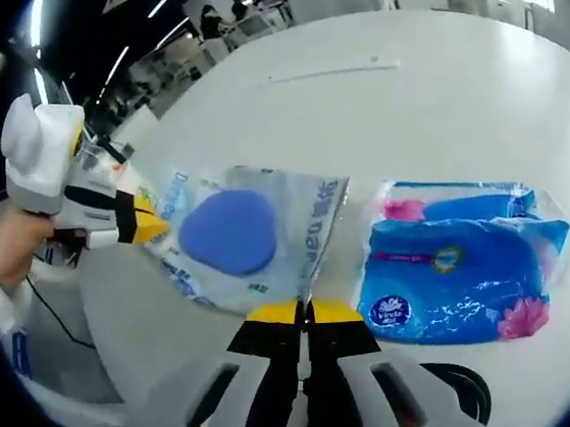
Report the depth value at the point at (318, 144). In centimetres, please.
20.2
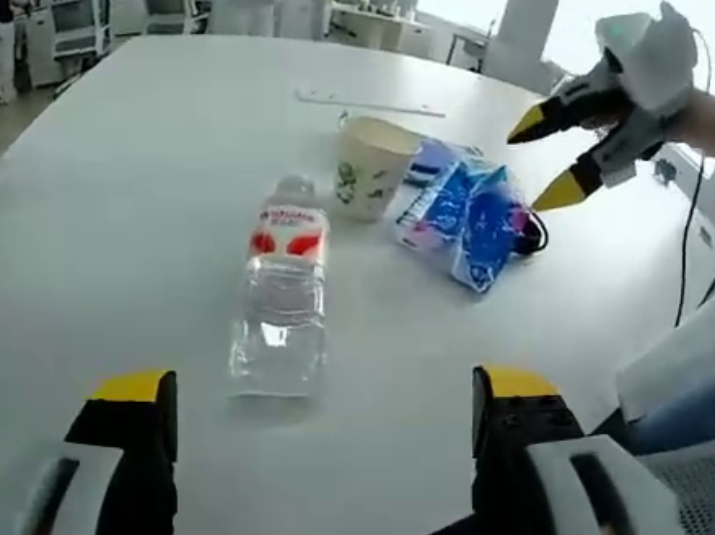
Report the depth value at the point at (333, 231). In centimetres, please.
30.4
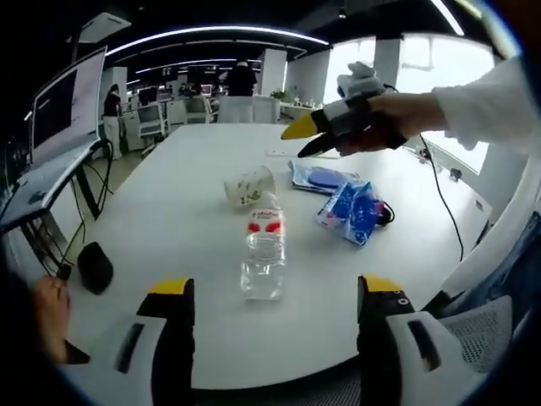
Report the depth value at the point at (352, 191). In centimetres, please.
35.4
